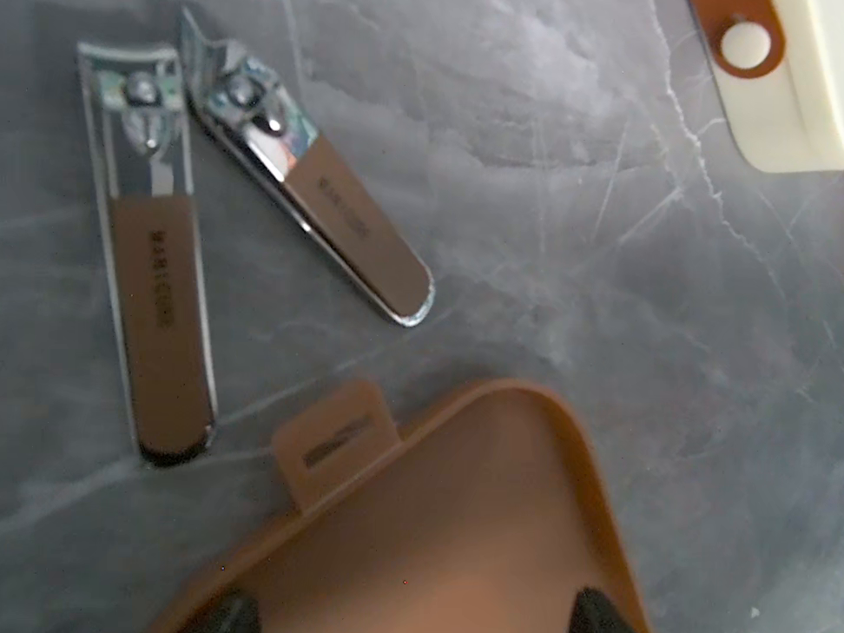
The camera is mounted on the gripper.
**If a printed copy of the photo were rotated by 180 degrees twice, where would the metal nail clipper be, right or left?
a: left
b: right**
a: left

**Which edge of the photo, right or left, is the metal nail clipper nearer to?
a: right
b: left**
b: left

